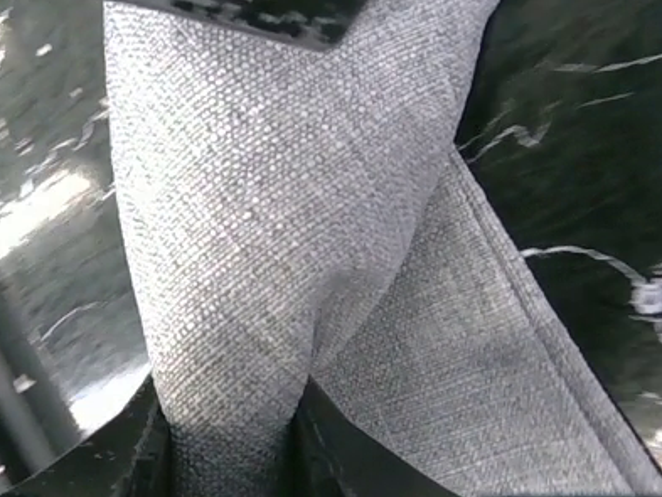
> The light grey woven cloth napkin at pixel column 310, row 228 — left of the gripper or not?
No
